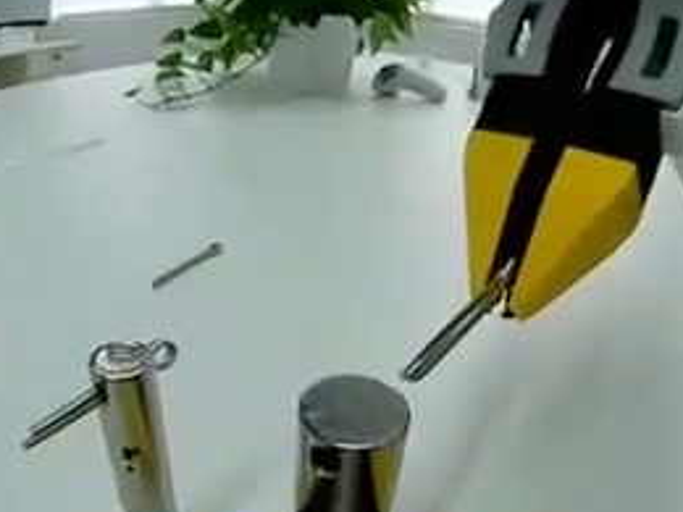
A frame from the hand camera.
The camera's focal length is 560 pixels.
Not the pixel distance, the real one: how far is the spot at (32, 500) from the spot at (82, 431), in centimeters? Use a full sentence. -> The segment joining the spot at (32, 500) and the spot at (82, 431) has a length of 3.3 centimeters.
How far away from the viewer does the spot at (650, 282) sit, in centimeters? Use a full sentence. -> From the viewpoint of this photo, the spot at (650, 282) is 31.2 centimeters away.
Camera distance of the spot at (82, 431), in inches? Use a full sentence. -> In camera coordinates, the spot at (82, 431) has a depth of 6.5 inches.
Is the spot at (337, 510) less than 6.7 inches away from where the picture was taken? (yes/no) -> Yes
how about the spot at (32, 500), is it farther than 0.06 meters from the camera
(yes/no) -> Yes
